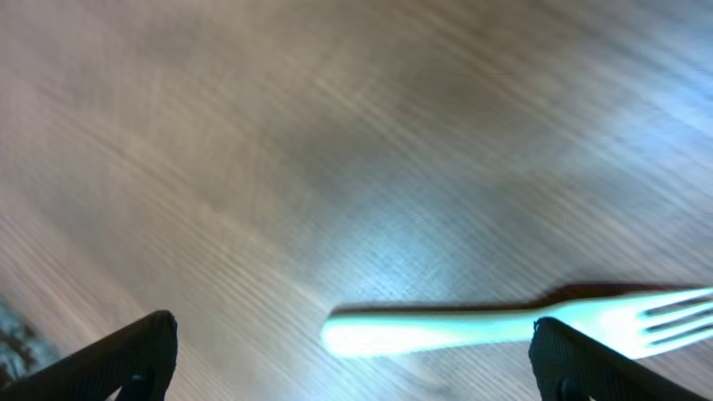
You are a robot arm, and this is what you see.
[request] Does the end effector need a leftward or rightward shift to align with the fork at column 617, row 319?
[reply] Right.
[request] The fork at column 617, row 319 — depth?
[reply] 13.6 cm.
